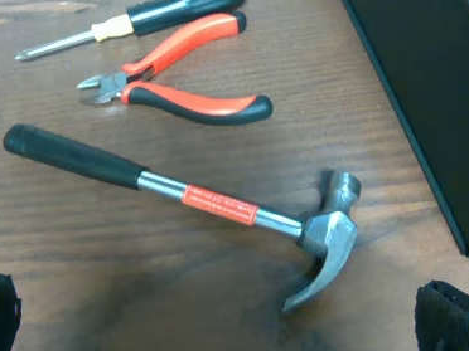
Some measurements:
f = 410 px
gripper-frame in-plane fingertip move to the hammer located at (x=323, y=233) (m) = 0.04 right, 0.03 down
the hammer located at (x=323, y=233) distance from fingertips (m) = 0.09
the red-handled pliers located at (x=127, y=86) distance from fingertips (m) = 0.16
